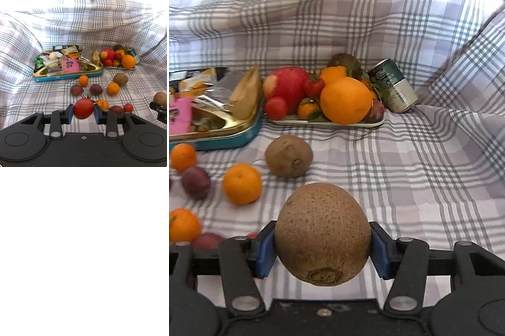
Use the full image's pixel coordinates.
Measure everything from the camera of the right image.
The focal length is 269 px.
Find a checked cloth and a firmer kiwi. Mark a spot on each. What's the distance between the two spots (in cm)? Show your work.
Checked cloth: at (445, 177), depth ≈ 31.2 cm
Firmer kiwi: at (322, 233), depth ≈ 10.8 cm
Offset in the image plane ≈ 15.1 cm
Depth offset = 31.2 - 10.8 = 20.4 cm
Total distance = √(offset in the image plane² + depth offset²) = √(15.1² + 20.4²) = 25.4 cm
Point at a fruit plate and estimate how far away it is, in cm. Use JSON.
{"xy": [284, 122], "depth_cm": 39.0}
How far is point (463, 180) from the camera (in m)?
0.305
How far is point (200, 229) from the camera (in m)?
0.237
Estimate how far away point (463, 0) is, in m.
0.320
